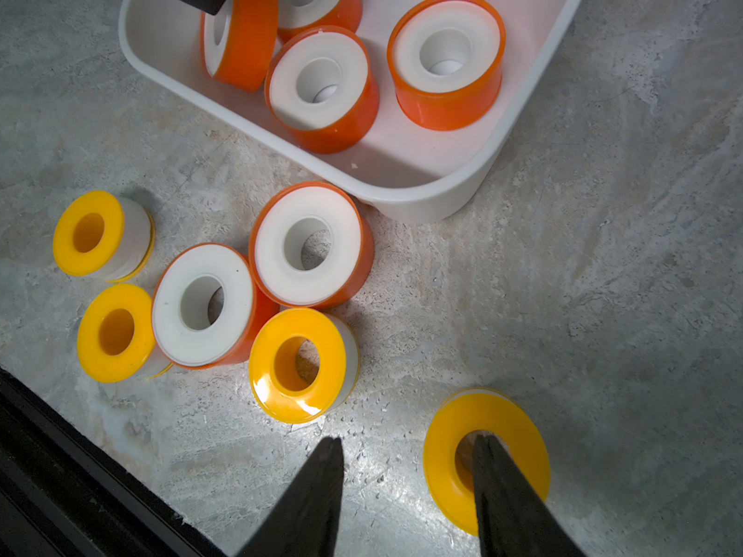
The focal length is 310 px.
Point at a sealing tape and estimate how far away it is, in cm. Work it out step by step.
Position in the image: (449, 37)
Opposite edges: (388, 65), (501, 65)
Span in the image = 501 - 388 = 113 px
Physical span ≈ 6.5 cm
Depth = focal length × physical span / span in the image = 310 × 6.5 / 113 = 17.8 cm
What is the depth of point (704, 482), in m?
0.15
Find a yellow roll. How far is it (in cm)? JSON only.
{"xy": [294, 401], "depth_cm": 16.7}
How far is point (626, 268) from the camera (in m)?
0.17
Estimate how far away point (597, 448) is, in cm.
15.9
